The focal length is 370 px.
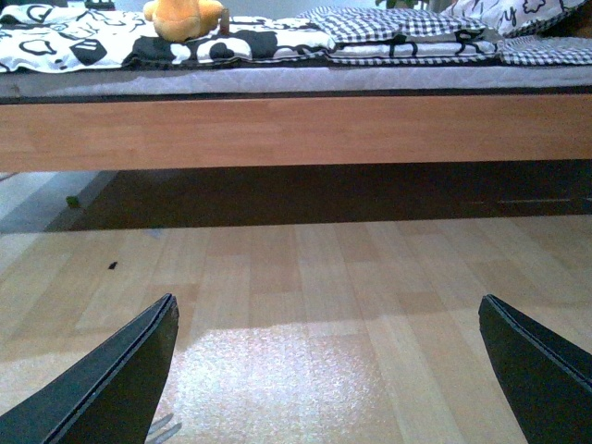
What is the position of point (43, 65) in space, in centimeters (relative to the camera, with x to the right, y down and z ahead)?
(-57.2, -36.5, 82.8)

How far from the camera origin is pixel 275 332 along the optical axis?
0.808 metres

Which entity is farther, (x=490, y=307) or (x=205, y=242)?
(x=205, y=242)

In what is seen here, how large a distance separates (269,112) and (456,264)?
0.634 meters

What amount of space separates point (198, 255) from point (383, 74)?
2.222 ft

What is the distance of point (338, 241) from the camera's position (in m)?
1.082

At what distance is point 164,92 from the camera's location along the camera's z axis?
2.865ft

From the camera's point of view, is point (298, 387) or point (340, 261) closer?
point (298, 387)

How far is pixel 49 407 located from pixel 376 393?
0.691m

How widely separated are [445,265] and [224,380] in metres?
0.640

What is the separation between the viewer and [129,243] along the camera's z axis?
1.071 metres

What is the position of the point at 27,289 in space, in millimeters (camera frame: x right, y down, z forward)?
(-673, 158, 914)

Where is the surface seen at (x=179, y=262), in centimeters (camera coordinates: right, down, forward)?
(-31.5, 9.9, 100.2)

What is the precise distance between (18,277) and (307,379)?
2.630 ft

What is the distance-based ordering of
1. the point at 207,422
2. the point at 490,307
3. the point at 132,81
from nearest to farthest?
1. the point at 490,307
2. the point at 207,422
3. the point at 132,81

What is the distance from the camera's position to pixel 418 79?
2.954 feet

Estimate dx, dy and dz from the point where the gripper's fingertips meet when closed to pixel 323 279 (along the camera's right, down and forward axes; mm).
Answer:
(63, 116, 850)

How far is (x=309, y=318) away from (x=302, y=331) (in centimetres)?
4.3

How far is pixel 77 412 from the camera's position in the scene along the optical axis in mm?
63

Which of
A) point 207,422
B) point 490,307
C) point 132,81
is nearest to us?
point 490,307

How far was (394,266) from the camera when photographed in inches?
38.91

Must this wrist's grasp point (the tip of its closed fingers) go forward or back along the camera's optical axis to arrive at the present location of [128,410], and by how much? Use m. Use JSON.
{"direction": "back", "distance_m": 0.023}

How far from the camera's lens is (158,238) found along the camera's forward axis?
1.093m

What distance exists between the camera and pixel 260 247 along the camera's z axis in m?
1.058

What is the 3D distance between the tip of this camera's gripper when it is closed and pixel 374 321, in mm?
775

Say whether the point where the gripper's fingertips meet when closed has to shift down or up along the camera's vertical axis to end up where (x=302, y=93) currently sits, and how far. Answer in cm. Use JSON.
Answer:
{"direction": "up", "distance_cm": 34.5}

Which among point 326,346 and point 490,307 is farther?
point 326,346
